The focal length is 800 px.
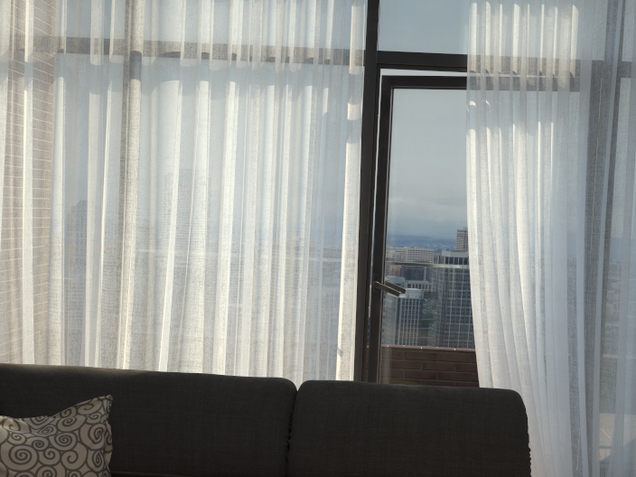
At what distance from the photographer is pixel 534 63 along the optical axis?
11.8 ft

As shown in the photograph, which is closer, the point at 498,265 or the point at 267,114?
the point at 498,265

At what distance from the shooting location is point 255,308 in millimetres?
3859

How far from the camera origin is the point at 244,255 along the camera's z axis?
379 centimetres

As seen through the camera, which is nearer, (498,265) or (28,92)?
(498,265)

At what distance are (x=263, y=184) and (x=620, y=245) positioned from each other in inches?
67.0

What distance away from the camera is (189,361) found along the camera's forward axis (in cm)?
393

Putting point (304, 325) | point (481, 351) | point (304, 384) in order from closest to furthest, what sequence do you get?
point (304, 384)
point (481, 351)
point (304, 325)

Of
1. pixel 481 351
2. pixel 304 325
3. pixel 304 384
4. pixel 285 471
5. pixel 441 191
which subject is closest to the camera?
pixel 285 471

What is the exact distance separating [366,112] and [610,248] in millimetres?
1343

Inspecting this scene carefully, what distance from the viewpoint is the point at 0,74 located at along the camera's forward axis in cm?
383

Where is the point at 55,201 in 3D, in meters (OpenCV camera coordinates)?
(-1.27, -0.18, 3.98)

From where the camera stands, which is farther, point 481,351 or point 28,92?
point 28,92

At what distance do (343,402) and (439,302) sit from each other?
79.0 inches

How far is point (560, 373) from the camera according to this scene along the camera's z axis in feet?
11.7

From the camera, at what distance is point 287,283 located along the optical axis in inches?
148

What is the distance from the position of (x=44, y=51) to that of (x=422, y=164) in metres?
1.89

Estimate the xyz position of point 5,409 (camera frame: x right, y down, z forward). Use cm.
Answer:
(-84, 46, 223)

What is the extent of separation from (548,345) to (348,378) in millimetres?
933

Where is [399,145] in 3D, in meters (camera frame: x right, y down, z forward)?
(0.43, -0.48, 4.17)

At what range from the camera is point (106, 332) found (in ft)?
12.7

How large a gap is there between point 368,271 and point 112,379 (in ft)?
6.20

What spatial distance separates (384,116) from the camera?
414cm
